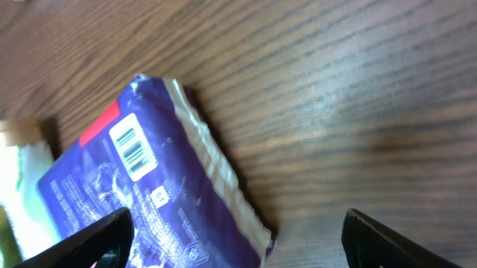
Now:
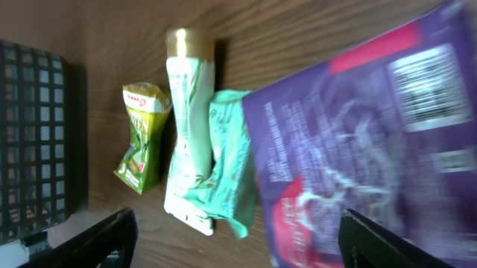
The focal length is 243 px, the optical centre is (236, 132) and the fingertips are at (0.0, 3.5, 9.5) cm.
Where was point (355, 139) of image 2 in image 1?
[112, 195]
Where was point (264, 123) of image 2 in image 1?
[56, 199]
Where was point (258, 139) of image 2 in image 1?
[56, 215]
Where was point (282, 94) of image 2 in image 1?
[59, 170]
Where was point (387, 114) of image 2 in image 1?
[119, 170]
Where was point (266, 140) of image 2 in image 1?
[61, 214]
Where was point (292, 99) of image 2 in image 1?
[65, 174]
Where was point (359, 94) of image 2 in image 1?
[101, 159]
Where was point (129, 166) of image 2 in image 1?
out of view
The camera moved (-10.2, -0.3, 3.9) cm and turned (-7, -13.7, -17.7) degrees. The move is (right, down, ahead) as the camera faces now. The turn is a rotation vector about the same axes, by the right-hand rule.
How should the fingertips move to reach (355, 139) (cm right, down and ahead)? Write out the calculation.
Match in image 1: (112, 195)
Lens distortion: small
Corrected for the turn = (112, 195) rotated by (7, 13.7, 17.7) degrees = (172, 132)
Disparity in x = 172 - 355 = -183 px
Pixels from centre = 172 - 236 = -64 px
Depth = (focal length × move right - pixels from centre × move ahead) / disparity = (243 × (-10.2) - (-64) × 3.9) / (-183) = (-2478.6 - (-249.6)) / (-183) = -2229 / (-183) = 12.2 cm
Right of the camera = (x - centre x) × depth / focal length = (355 - 236) × 12.2 / 243 = 6.0 cm
Down from the camera = (y - centre y) × depth / focal length = (139 - 132) × 12.2 / 243 = 0.4 cm
From the fingertips = (right, down, depth) - fingertips = (6.0, 0.4, 12.2) - (0.0, 3.5, 9.5) = (6.0, -3.1, 2.7) cm
If I closed now, would that point be between the fingertips? no
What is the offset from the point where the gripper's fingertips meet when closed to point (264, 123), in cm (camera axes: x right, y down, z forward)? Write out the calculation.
Match in image 1: (56, 199)
Lens distortion: small
Corrected for the turn = (56, 199) rotated by (7, 13.7, 17.7) degrees = (129, 121)
Disparity in x = 129 - 264 = -135 px
Pixels from centre = 129 - 236 = -107 px
Depth = (focal length × move right - pixels from centre × move ahead) / disparity = (243 × (-10.2) - (-107) × 3.9) / (-135) = (-2478.6 - (-417.3)) / (-135) = -2061.3 / (-135) = 15.3 cm
Right of the camera = (x - centre x) × depth / focal length = (264 - 236) × 15.3 / 243 = 1.8 cm
Down from the camera = (y - centre y) × depth / focal length = (123 - 132) × 15.3 / 243 = -0.6 cm
From the fingertips = (right, down, depth) - fingertips = (1.8, -0.6, 15.3) - (0.0, 3.5, 9.5) = (1.8, -4.1, 5.8) cm
If I closed now, would that point be between the fingertips? no
